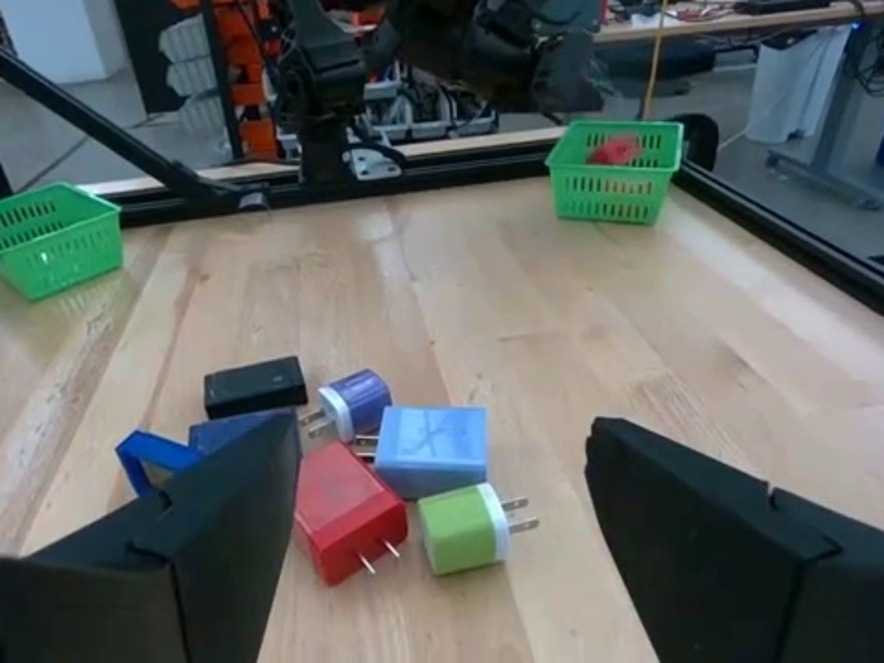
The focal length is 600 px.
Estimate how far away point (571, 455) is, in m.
0.318
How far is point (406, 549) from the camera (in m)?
0.278
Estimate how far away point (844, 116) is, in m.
2.581
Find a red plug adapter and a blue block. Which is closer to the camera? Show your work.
Red plug adapter: at (352, 516), depth ≈ 26.4 cm
Blue block: at (430, 450), depth ≈ 29.3 cm
Compare the depths: 26.4 < 29.3
Closer: red plug adapter
